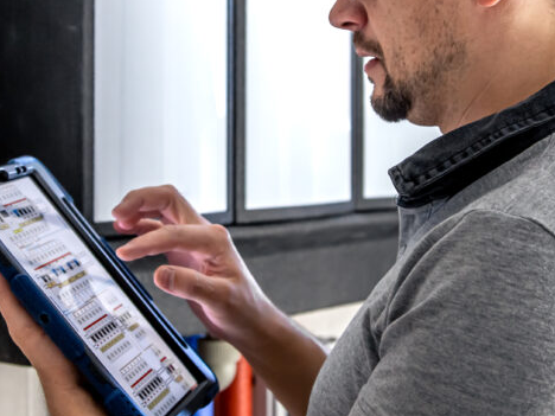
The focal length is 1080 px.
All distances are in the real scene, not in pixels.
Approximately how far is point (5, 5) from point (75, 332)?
56cm

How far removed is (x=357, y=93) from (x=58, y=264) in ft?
2.43

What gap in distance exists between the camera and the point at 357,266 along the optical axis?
5.01ft

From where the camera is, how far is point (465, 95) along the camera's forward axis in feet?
2.75

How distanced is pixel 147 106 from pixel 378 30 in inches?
18.5

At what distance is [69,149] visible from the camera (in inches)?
48.0

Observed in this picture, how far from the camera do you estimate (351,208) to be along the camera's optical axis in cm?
157

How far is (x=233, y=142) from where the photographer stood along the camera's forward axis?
4.59 feet

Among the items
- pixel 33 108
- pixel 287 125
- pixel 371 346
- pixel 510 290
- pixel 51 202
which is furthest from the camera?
pixel 287 125

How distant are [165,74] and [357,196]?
1.32 ft

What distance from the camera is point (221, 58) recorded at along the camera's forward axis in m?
1.37

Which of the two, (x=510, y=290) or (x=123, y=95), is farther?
(x=123, y=95)

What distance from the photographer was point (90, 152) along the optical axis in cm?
122

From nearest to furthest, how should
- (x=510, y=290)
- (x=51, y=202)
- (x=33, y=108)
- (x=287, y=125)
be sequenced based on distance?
(x=510, y=290)
(x=51, y=202)
(x=33, y=108)
(x=287, y=125)

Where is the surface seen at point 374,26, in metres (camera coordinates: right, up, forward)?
(0.08, 0.15, 0.88)

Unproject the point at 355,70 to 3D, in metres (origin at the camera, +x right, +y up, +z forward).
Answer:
(0.11, 0.20, 1.56)

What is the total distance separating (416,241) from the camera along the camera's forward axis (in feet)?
2.50

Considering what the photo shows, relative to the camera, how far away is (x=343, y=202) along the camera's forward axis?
155cm

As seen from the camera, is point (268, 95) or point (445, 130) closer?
point (445, 130)

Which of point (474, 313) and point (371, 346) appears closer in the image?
point (474, 313)

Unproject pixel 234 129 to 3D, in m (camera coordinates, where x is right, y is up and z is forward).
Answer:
(-0.06, 0.10, 1.40)

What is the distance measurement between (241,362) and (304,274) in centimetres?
24

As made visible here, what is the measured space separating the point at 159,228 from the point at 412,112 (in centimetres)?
31
